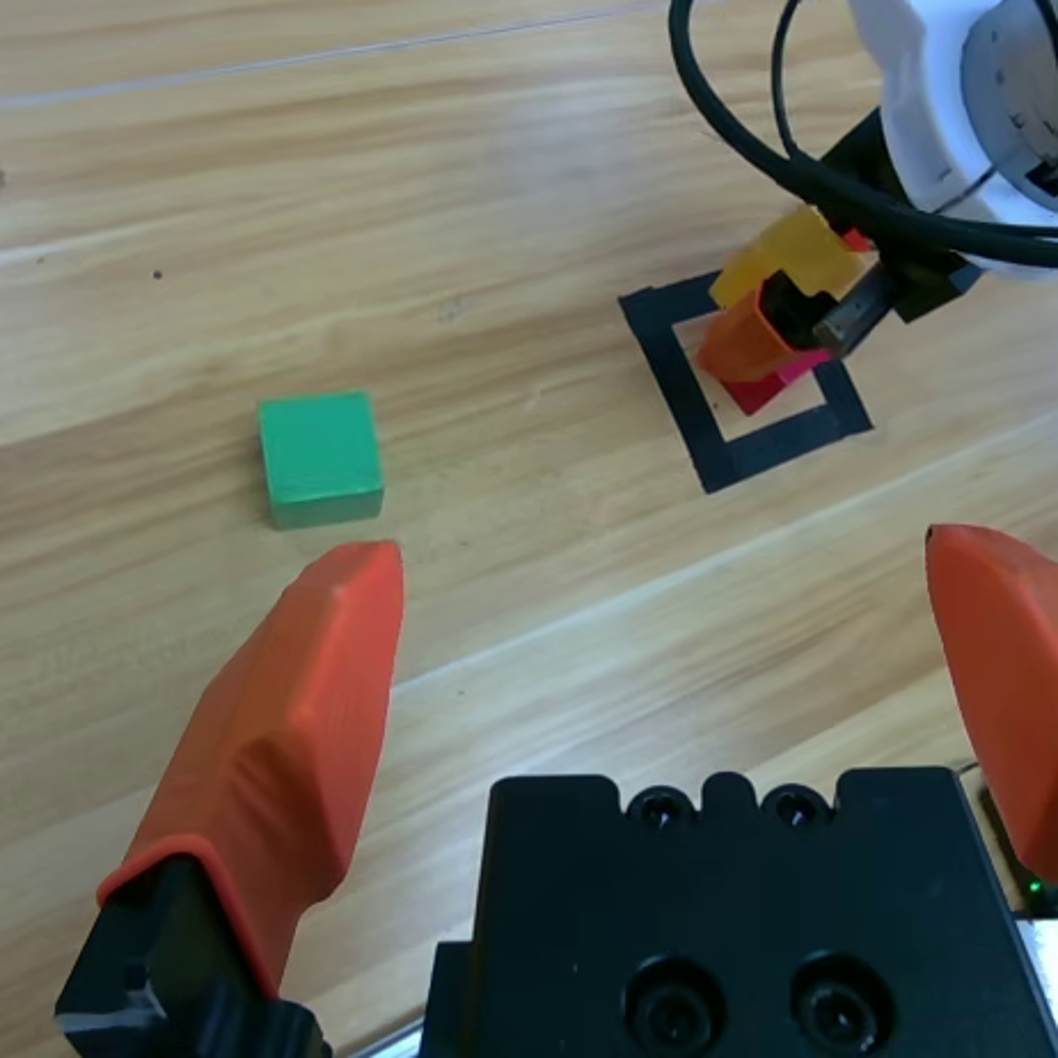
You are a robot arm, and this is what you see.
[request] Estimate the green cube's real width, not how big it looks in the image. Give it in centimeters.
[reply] 3.9
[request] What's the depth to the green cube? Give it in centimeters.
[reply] 32.9
